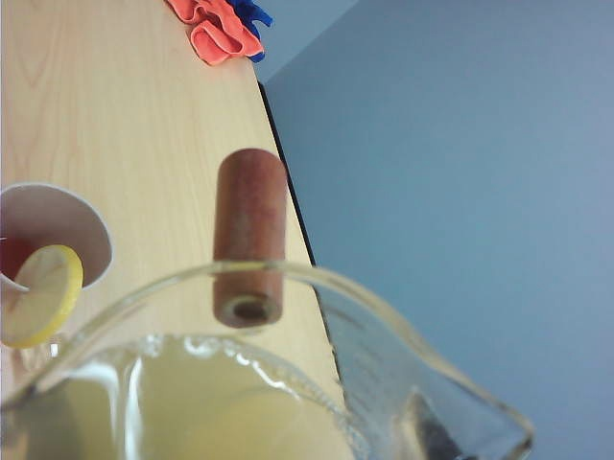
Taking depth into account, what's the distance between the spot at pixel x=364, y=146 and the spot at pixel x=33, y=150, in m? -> 1.73
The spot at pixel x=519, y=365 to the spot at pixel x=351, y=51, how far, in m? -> 1.61
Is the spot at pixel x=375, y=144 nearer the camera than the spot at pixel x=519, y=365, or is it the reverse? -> spot at pixel x=519, y=365
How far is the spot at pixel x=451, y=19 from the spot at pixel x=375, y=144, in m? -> 0.60
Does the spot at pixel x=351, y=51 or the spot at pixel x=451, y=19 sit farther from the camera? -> spot at pixel x=351, y=51
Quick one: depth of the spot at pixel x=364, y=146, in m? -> 2.01
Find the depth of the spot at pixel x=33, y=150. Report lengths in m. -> 0.38
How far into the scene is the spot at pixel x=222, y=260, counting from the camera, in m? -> 0.09
